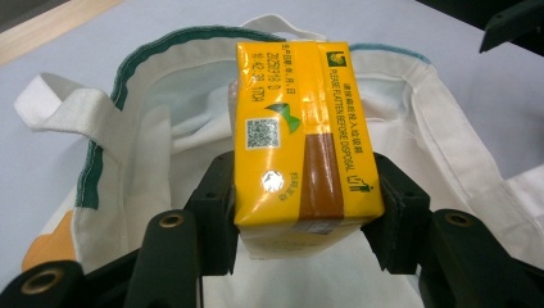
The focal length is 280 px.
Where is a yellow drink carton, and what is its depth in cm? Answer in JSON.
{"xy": [308, 195], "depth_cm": 7.4}
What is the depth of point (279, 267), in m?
0.192
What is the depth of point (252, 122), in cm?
7.9
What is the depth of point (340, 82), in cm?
8.5
